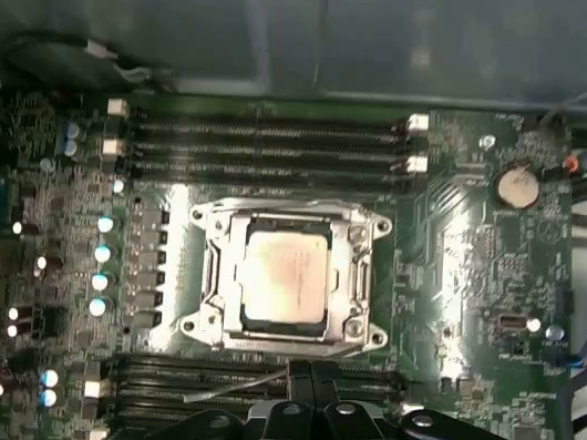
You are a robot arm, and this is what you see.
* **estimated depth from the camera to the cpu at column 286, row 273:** 21.7 cm
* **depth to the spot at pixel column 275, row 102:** 23.1 cm
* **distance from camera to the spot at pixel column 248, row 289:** 21.8 cm
